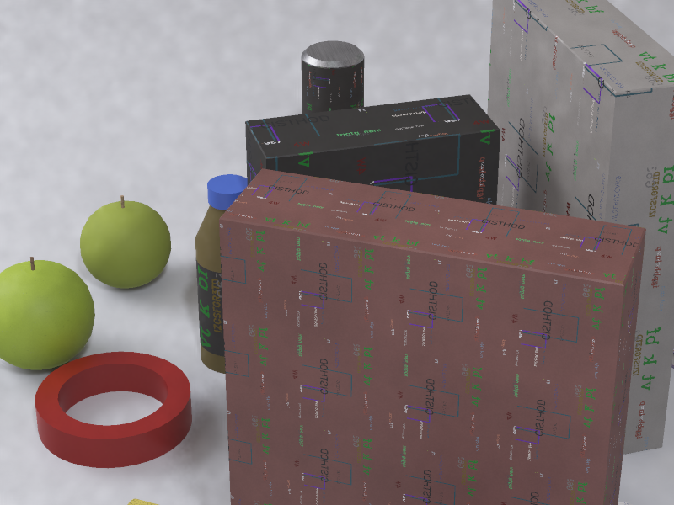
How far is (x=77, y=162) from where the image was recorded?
1.522 meters

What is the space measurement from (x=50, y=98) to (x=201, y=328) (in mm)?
511

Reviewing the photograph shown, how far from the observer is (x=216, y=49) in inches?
69.13

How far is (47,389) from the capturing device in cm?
116.0

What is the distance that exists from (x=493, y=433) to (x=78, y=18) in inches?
43.99

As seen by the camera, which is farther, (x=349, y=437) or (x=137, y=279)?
(x=137, y=279)

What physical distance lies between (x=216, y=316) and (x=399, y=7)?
0.754m

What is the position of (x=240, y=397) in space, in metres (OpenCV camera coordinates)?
(-0.051, 0.076, 0.876)

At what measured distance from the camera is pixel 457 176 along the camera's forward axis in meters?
1.105

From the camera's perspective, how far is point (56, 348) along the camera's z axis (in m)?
1.190

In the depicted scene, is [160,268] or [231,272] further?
[160,268]

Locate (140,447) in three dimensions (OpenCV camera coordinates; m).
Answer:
(-0.132, 0.131, 1.118)

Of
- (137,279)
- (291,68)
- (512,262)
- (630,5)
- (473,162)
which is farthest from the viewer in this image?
(630,5)

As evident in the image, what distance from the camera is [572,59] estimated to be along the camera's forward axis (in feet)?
3.437

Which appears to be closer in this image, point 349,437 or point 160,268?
point 349,437

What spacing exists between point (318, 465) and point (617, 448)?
15.6 cm

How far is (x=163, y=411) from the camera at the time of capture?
1136 millimetres

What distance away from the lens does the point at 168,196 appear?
4.802 feet

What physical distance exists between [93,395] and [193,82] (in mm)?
557

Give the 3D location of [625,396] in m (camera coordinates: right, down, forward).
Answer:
(0.147, 0.074, 0.851)

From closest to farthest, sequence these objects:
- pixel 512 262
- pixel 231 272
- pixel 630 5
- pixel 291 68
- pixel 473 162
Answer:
pixel 512 262
pixel 231 272
pixel 473 162
pixel 291 68
pixel 630 5

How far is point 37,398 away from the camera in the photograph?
45.26 inches

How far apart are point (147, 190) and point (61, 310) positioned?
306 millimetres
